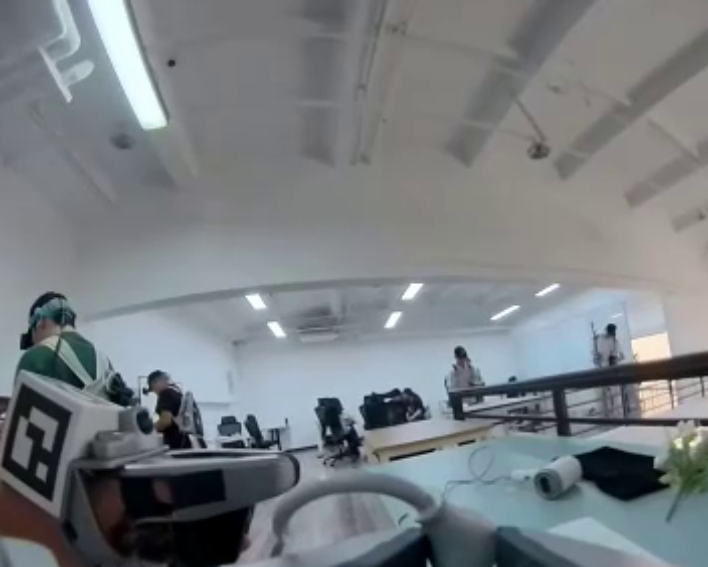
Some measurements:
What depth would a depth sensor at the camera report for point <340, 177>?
3.22 m
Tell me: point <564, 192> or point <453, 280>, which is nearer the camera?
point <453, 280>
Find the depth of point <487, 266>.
2.97 m
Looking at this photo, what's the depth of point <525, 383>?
1.50 m
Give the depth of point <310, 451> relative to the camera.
5.61 m
